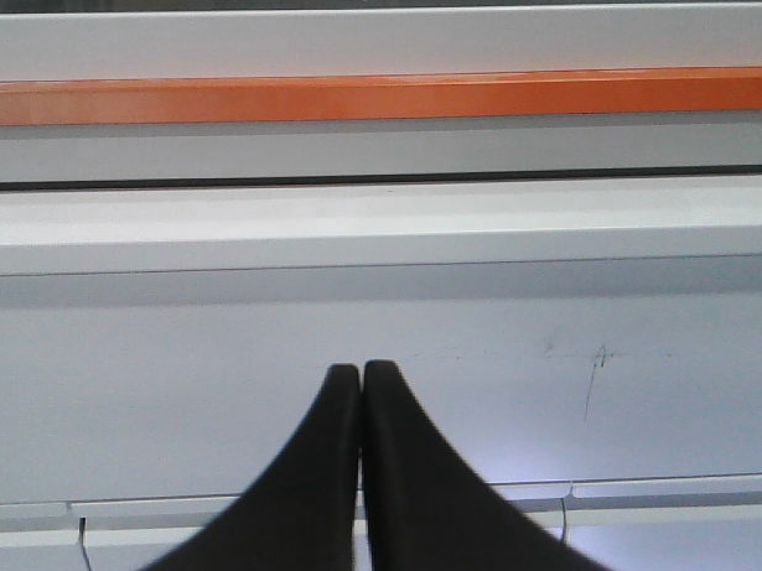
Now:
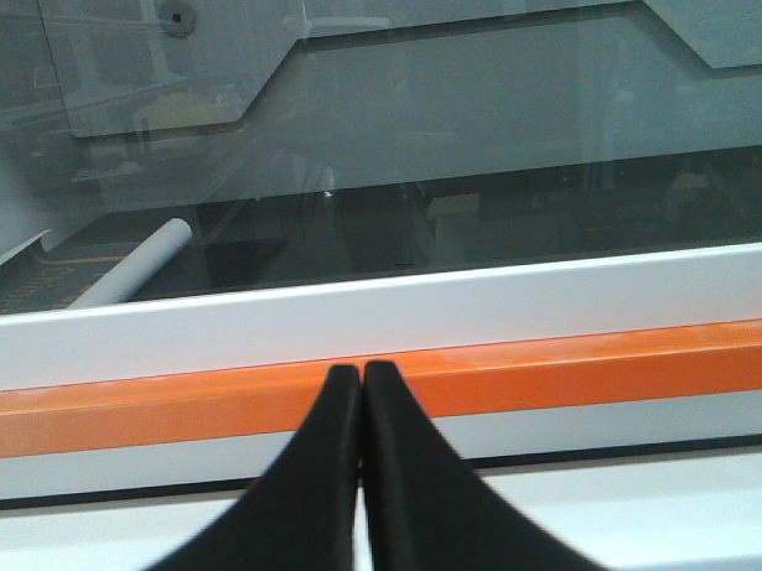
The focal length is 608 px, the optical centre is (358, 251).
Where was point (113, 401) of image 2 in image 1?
[120, 85]
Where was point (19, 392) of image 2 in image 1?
[38, 80]
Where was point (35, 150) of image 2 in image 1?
out of view
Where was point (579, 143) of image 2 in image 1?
hidden
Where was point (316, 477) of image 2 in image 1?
on the gripper
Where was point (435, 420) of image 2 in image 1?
[375, 133]
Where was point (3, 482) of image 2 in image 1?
[20, 161]
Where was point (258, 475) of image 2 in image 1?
[232, 174]
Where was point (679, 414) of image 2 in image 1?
[561, 144]
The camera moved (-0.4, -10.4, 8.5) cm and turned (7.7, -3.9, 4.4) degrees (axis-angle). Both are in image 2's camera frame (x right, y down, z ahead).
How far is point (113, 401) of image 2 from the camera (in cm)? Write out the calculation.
In image 1: (120, 85)
Lens distortion: small
Without the rotation = (120, 85) rotated by (-7.7, 3.9, -4.4) degrees = (163, 189)
Shift in y = 189 - 401 = -212 px
Pixels from centre = 189 - 251 = -62 px
Depth = (focal length * move down - pixels from centre * move ahead) / shift = (608 * (-10.4) - (-62) * 8.5) / (-212) = (-6323.2 - (-527)) / (-212) = -5796.2 / (-212) = 27.3 cm
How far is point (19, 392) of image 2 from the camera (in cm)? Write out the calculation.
In image 1: (38, 80)
Lens distortion: small
Without the rotation = (38, 80) rotated by (-7.7, 3.9, -4.4) degrees = (88, 191)
Shift in y = 191 - 392 = -201 px
Pixels from centre = 191 - 251 = -60 px
Depth = (focal length * move down - pixels from centre * move ahead) / shift = (608 * (-10.4) - (-60) * 8.5) / (-201) = (-6323.2 - (-510)) / (-201) = -5813.2 / (-201) = 28.9 cm
